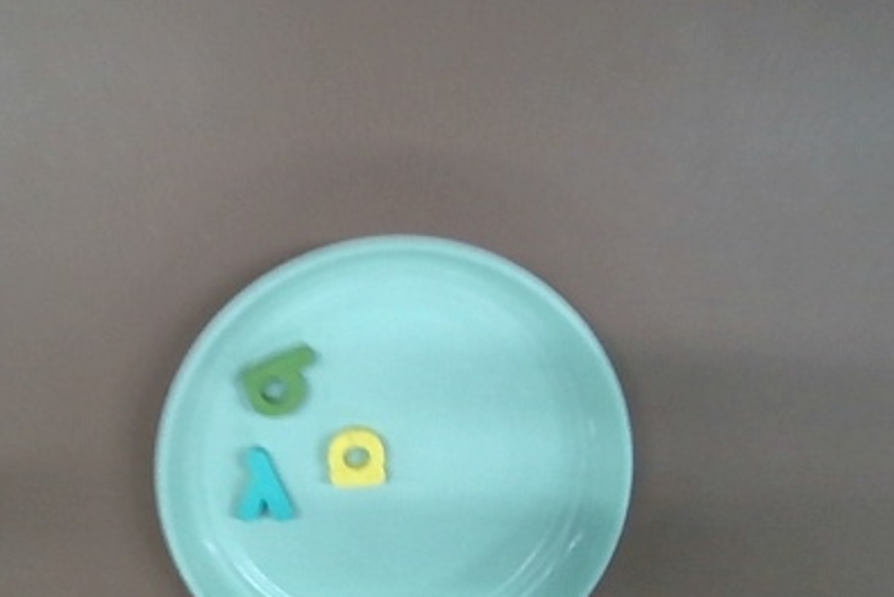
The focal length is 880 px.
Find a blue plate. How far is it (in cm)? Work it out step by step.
Position in the image: (393, 457)
Edge pixels: (165, 523), (625, 408)
Span in pixels = √((625 − 165)² + (523 − 408)²) = 474 px
Actual span ≈ 19.7 cm
Depth = focal length × actual span ÷ span in pixels = 880 × 19.7 ÷ 474 = 36.6 cm
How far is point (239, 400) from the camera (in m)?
0.379
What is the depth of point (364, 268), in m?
0.365
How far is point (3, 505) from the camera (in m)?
0.390
